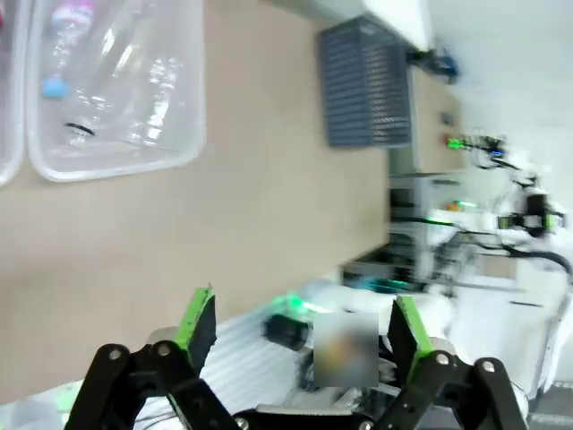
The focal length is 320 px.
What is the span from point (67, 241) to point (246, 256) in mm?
303

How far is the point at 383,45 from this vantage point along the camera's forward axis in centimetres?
64.1

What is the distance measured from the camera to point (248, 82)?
1.770ft

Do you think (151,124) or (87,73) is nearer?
(87,73)

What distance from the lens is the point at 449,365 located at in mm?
86

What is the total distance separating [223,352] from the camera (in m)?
0.708

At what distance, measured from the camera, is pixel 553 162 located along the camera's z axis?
5.534 feet

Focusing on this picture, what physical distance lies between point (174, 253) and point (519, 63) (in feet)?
8.043

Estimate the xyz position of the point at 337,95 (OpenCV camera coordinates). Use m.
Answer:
(0.114, -0.279, 0.689)

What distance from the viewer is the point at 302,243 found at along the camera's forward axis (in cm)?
66.5

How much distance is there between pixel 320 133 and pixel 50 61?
0.537m

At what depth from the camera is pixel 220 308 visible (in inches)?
20.89

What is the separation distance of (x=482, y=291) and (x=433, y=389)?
2.080 metres

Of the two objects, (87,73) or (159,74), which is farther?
(159,74)

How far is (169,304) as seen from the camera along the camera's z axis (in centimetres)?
46.2

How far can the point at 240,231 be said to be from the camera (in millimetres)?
552

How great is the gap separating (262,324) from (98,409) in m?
0.758

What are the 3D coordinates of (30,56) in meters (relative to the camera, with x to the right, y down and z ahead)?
(-0.333, -0.212, 0.287)

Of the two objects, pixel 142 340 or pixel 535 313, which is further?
pixel 535 313

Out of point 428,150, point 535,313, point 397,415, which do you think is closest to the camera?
point 397,415

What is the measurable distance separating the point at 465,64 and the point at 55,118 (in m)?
2.455

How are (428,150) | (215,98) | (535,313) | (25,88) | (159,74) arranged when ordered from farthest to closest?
(535,313), (428,150), (215,98), (159,74), (25,88)

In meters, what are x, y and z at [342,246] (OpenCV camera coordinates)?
(0.135, 0.065, 0.769)
